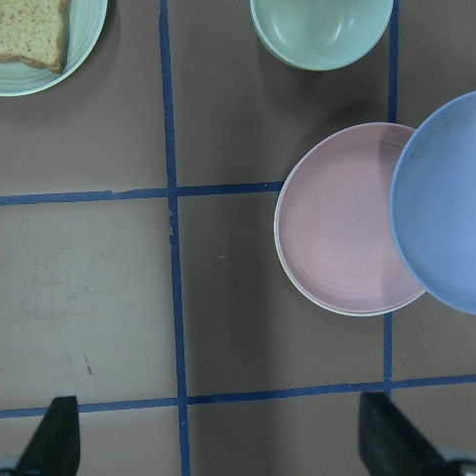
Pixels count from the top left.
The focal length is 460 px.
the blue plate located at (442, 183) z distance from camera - 44 cm
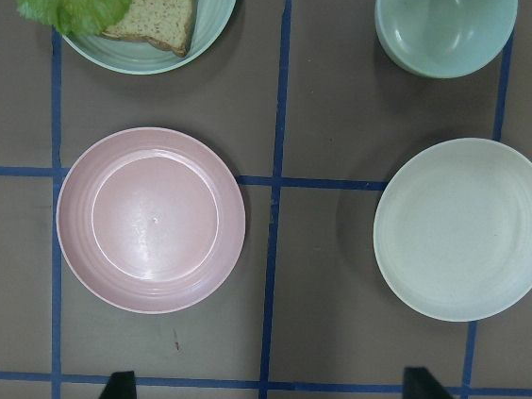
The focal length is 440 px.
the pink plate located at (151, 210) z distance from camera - 49 cm
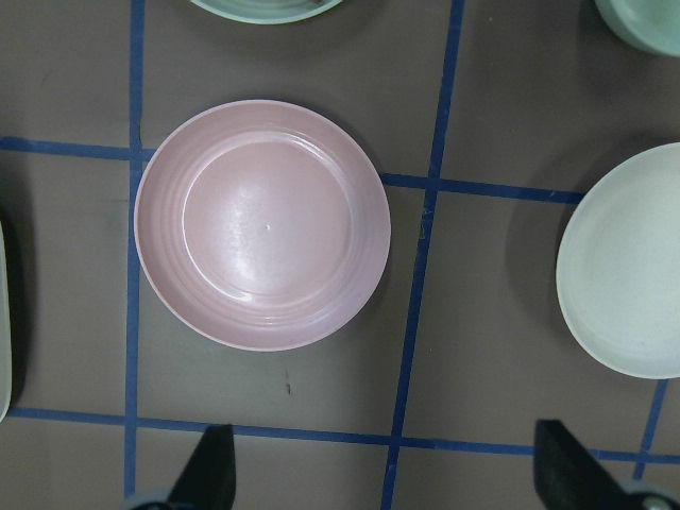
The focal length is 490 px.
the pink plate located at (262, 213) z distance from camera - 41 cm
